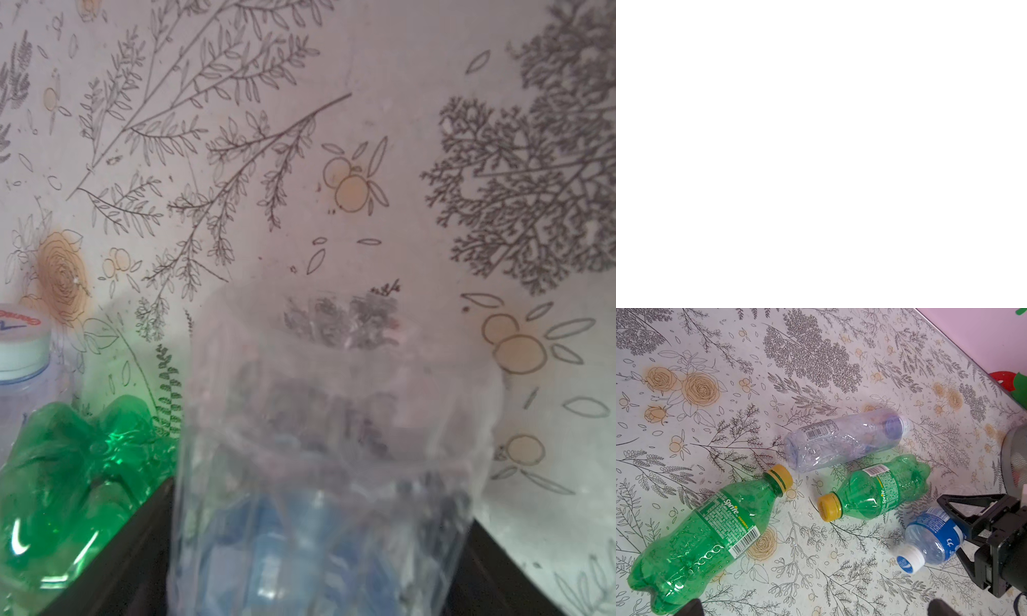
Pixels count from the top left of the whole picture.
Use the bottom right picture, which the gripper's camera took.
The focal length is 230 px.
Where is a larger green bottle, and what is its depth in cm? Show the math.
Location: (708, 539)
Edges: (692, 511), (736, 559)
Size in the image = sqrt((736 - 692)**2 + (559 - 511)**2) = 65 px
Actual size ~ 5.7 cm
Depth = focal length * actual size / size in the image = 230 * 5.7 / 65 = 20.2 cm
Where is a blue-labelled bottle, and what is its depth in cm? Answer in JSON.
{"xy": [931, 536], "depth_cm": 29.3}
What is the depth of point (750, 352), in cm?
30.3
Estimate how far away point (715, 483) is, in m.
0.263
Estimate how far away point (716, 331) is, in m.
0.291
